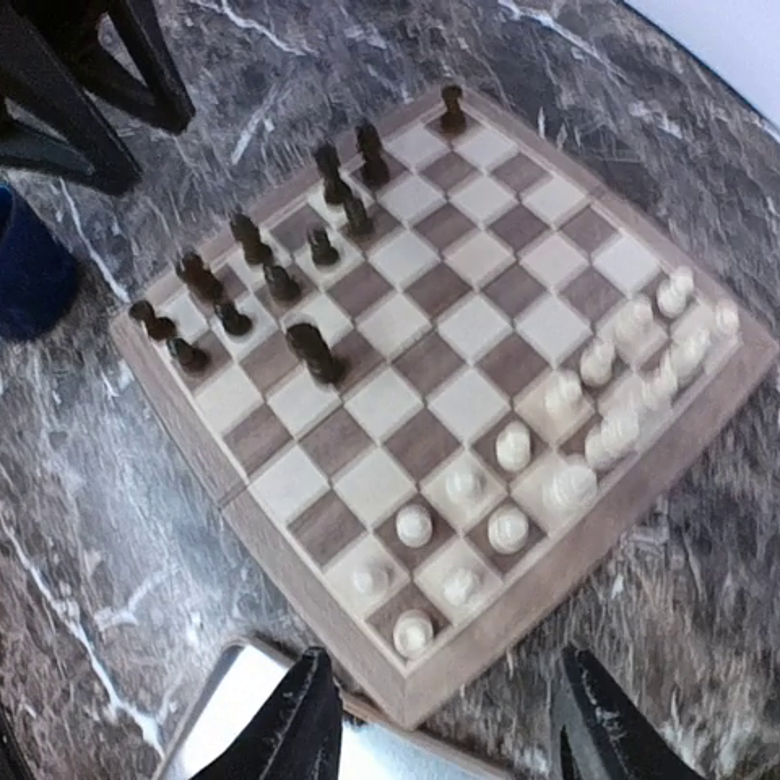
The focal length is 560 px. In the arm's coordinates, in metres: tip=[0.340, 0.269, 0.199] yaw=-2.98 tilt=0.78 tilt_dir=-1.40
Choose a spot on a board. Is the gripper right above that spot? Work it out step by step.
Board: pixel (499, 260)
Spot straight below the gripper: (451, 617)
Gap right in the picture ≈ 0.028 m
Gap up in the picture ≈ 0.186 m
Picture right, in the arm's axes = (cos(yaw), sin(yaw)) = (cos(-2.98), sin(-2.98)) = (-0.987, -0.161)
Picture up, in the arm's axes = (-sin(yaw), cos(yaw)) = (0.161, -0.987)
Move = gap right * picture right + gap up * picture up = 0.028 * (-0.987, -0.161) + 0.186 * (0.161, -0.987) = (0.002, -0.188) m
New position = tip + move = (0.340, 0.269) + (0.002, -0.188) = (0.342, 0.081) m
Length of the move = sqrt(0.002^2 + (-0.188)^2) = 0.188 m
Lined up (within 0.02 m)? 0.188 >= 0.02, so no
